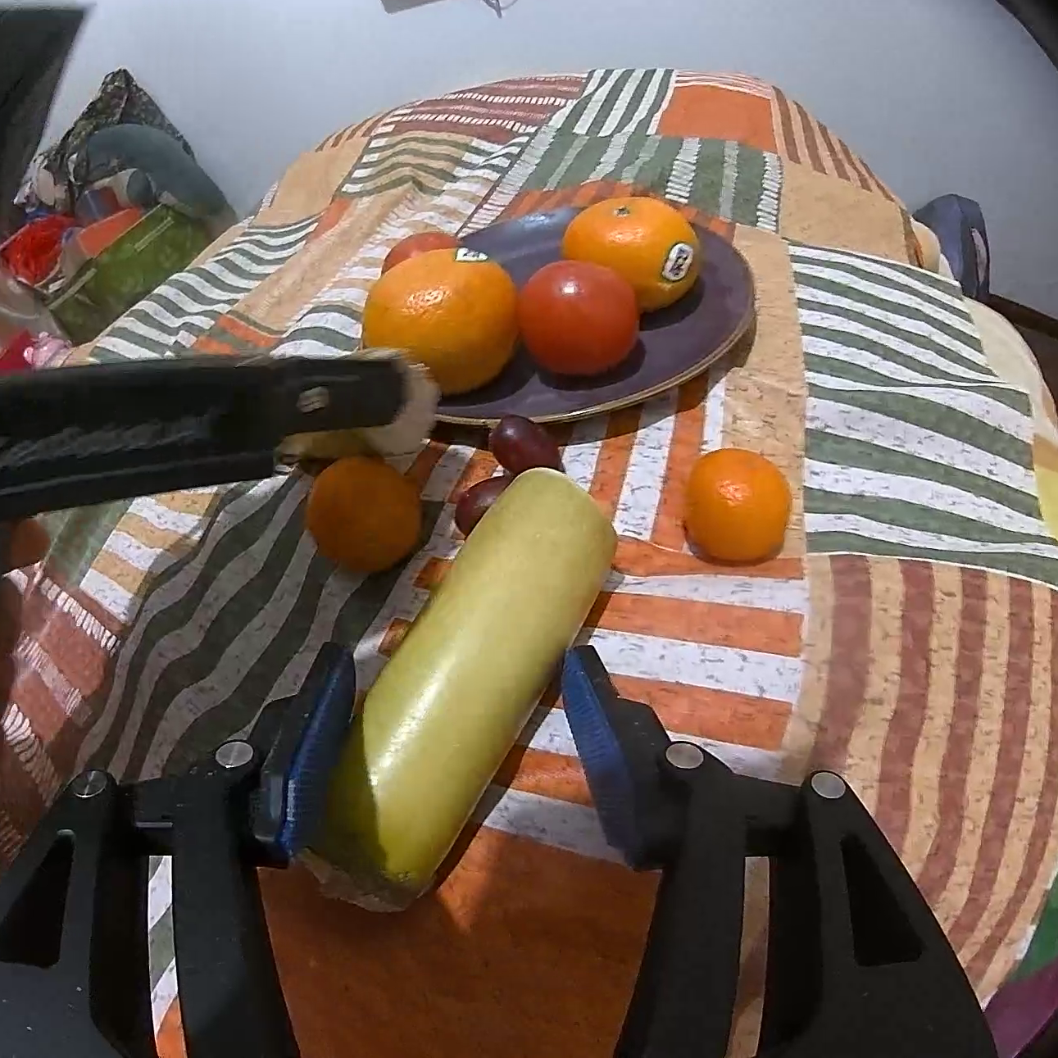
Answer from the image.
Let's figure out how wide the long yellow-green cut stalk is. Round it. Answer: Best guess: 0.03 metres.
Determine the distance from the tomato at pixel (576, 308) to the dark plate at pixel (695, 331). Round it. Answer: Straight line: 0.05 metres.
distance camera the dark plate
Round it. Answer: Depth: 0.16 metres.
